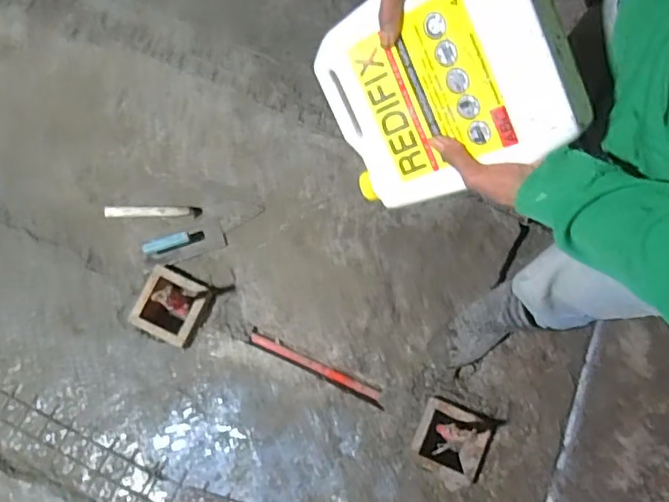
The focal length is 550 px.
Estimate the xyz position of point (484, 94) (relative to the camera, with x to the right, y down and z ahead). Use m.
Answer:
(0.146, -0.153, 0.539)

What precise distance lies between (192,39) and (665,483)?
165.5 centimetres

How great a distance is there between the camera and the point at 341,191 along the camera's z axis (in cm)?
148.3

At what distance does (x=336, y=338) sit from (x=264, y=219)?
14.42 inches

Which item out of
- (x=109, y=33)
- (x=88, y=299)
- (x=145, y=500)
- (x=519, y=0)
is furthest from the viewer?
(x=109, y=33)

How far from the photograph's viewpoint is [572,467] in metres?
1.301

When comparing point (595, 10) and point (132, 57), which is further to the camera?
point (132, 57)

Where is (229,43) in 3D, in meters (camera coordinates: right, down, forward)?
(-0.297, -0.585, 1.563)

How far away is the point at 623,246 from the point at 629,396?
105.3cm

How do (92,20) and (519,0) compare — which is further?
(92,20)

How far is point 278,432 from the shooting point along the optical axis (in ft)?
4.322

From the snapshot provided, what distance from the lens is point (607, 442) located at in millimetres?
1314

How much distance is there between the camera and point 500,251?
1.482 metres

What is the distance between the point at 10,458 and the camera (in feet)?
4.227

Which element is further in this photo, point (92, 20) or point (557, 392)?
point (92, 20)

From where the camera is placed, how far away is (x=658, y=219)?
0.435 metres

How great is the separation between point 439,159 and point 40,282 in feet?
4.013

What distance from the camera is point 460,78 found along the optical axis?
0.548 meters

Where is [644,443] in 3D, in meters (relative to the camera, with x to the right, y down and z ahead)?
(0.732, 0.454, 1.307)

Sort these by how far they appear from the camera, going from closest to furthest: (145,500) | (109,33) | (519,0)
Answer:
(519,0), (145,500), (109,33)

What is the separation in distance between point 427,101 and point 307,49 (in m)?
1.061

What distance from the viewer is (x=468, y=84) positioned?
0.545 metres

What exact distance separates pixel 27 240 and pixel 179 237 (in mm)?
423
